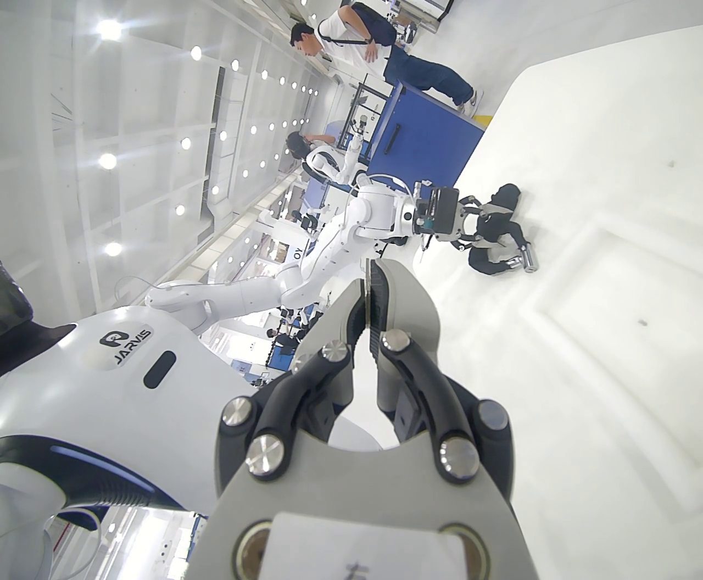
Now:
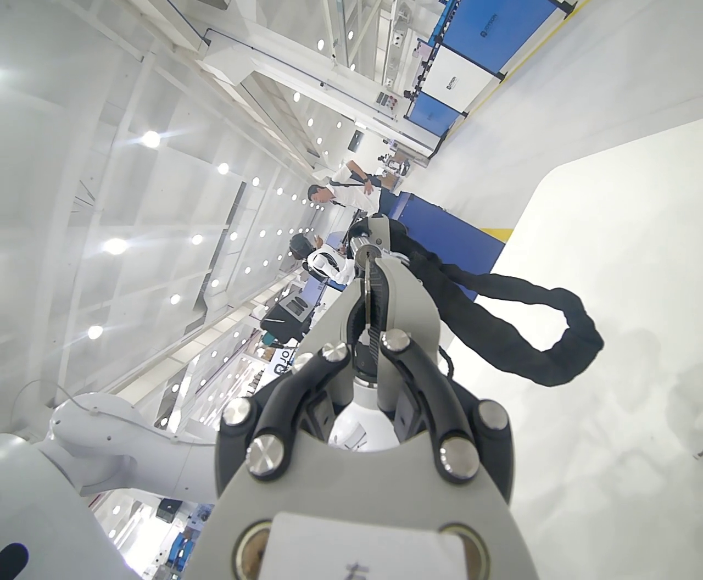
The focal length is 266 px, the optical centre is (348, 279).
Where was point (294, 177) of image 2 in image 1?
[278, 54]
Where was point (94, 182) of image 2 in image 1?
[68, 94]
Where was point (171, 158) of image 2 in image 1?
[136, 49]
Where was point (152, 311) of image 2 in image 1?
[161, 223]
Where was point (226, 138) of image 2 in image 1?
[193, 13]
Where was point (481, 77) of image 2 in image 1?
out of view
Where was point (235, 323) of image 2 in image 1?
[244, 230]
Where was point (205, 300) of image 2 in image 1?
[209, 209]
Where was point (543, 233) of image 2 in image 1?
[503, 136]
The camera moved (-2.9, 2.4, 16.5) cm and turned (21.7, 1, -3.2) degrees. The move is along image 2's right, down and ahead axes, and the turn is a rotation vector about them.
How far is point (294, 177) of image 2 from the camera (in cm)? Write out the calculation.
Match in image 1: (278, 54)
Lens distortion: too large to triangulate
Estimated depth ≈ 629.9 cm
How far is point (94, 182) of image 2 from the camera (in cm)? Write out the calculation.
Match in image 1: (68, 94)
Lens distortion: too large to triangulate
Estimated depth ≈ 265.2 cm
